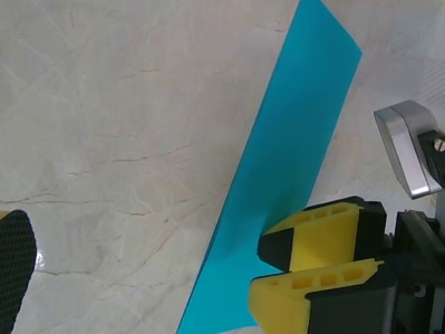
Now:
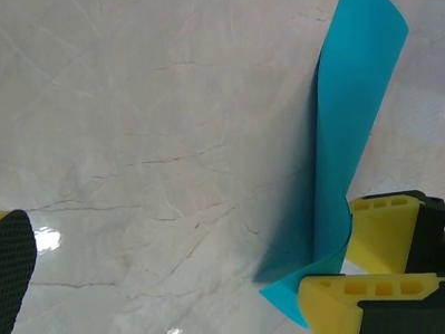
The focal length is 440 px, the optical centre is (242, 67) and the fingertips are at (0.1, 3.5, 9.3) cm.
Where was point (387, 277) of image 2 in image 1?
[330, 268]
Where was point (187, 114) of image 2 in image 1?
[154, 117]
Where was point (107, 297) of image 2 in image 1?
[83, 285]
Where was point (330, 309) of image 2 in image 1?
[279, 305]
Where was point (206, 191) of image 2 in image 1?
[175, 188]
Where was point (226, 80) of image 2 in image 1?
[190, 86]
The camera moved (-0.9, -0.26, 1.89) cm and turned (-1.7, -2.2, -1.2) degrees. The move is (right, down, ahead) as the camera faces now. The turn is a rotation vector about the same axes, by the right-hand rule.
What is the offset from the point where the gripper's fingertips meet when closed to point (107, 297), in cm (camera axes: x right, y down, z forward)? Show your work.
In image 1: (83, 285)
Lens distortion: small
With the camera's turn undone = (83, 285) rotated by (1.7, 2.2, 1.2) degrees = (100, 263)
Shift in y = 263 - 297 = -34 px
Pixels from centre = 263 - 67 = 196 px
Depth = (focal length * move down - pixels from centre * move ahead) / shift = (440 * (-0.26) - 196 * 1.89) / (-34) = (-114.4 - 370.44) / (-34) = -484.84 / (-34) = 14.3 cm
Right of the camera = (x - centre x) * depth / focal length = (107 - 242) * 14.3 / 440 = -4.4 cm
Down from the camera = (y - centre y) * depth / focal length = (297 - 67) * 14.3 / 440 = 7.5 cm
From the fingertips = (right, down, depth) - fingertips = (-4.4, 7.5, 14.3) - (0.1, 3.5, 9.3) = (-4.5, 4.0, 5.0) cm
Is that point where the fingertips would close? no
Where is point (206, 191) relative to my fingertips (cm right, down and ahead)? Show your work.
In image 1: (175, 188)
Lens distortion: small
With the camera's turn undone = (175, 188) rotated by (1.7, 2.2, 1.2) degrees = (190, 172)
Shift in y = 172 - 191 = -19 px
Pixels from centre = 172 - 67 = 105 px
Depth = (focal length * move down - pixels from centre * move ahead) / shift = (440 * (-0.26) - 105 * 1.89) / (-19) = (-114.4 - 198.45) / (-19) = -312.85 / (-19) = 16.5 cm
Right of the camera = (x - centre x) * depth / focal length = (206 - 242) * 16.5 / 440 = -1.4 cm
Down from the camera = (y - centre y) * depth / focal length = (191 - 67) * 16.5 / 440 = 4.7 cm
From the fingertips = (right, down, depth) - fingertips = (-1.4, 4.7, 16.5) - (0.1, 3.5, 9.3) = (-1.5, 1.2, 7.2) cm
Is that point where the fingertips would close? no
